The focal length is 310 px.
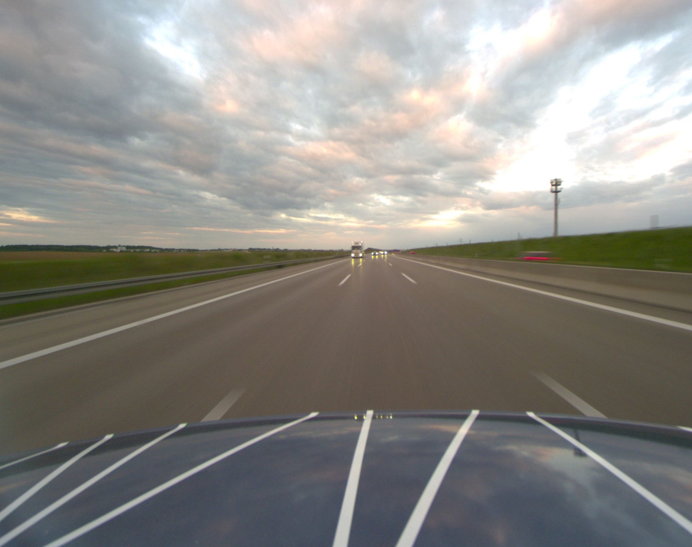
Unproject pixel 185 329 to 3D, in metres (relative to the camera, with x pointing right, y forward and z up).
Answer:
(-3.63, 7.57, -1.25)

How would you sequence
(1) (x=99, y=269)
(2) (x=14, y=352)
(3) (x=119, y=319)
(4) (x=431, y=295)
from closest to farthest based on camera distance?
(2) (x=14, y=352), (3) (x=119, y=319), (4) (x=431, y=295), (1) (x=99, y=269)

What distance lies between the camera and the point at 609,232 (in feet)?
134

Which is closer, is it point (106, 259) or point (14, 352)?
point (14, 352)

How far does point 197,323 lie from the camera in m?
8.12

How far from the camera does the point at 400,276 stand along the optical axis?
18946 millimetres

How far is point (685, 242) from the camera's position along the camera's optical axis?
28.0 metres

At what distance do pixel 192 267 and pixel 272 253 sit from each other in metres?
18.7

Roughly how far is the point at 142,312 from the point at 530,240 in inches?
2738

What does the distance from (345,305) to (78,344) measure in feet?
20.0

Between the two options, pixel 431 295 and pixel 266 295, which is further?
pixel 266 295

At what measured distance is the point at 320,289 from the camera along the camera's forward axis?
1423 centimetres

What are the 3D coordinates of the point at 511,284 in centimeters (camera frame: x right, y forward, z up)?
(699, 1262, -48)

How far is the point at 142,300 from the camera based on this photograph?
41.5 feet

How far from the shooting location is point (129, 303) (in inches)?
471

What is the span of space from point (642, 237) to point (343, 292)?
41221 mm

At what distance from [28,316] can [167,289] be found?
5501mm

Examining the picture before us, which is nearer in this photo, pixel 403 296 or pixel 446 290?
pixel 403 296

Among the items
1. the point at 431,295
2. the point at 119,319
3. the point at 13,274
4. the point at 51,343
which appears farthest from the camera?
the point at 13,274

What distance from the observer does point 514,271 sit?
1455cm

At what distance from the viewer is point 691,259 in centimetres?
2536

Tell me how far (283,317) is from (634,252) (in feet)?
137

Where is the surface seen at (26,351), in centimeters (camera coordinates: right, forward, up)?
(-581, 633, -140)
